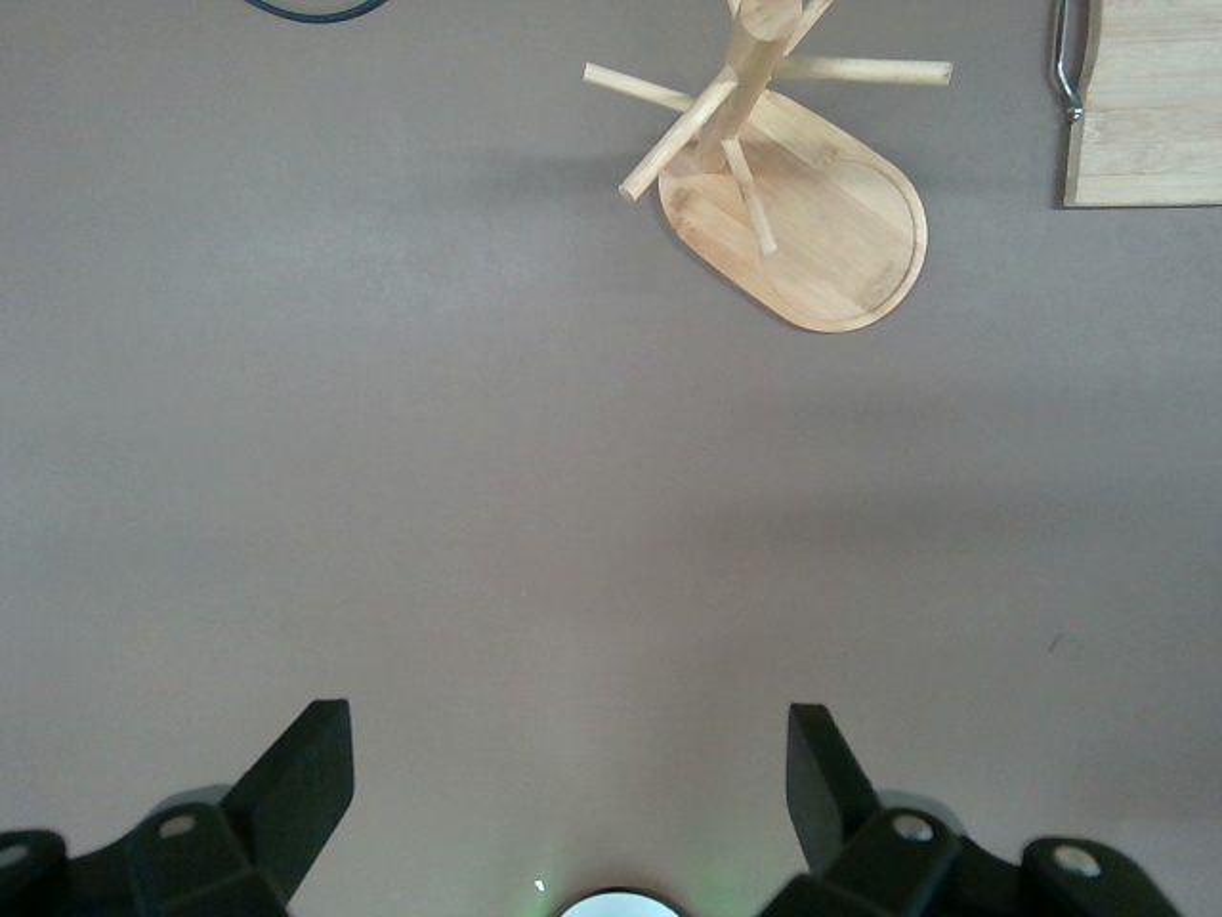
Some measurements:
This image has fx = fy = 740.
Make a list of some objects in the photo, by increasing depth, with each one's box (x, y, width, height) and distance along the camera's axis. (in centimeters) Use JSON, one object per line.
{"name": "wooden tray", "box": [1065, 0, 157, 206], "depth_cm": 53.6}
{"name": "wooden mug rack", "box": [584, 0, 369, 332], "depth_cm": 56.2}

